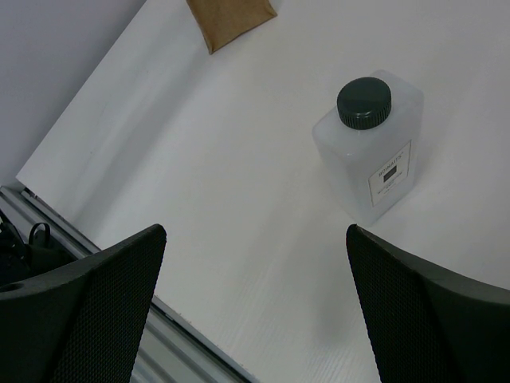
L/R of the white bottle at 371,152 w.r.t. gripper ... right
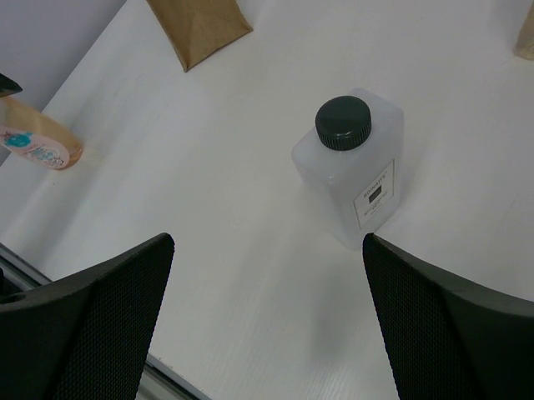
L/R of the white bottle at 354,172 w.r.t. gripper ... right
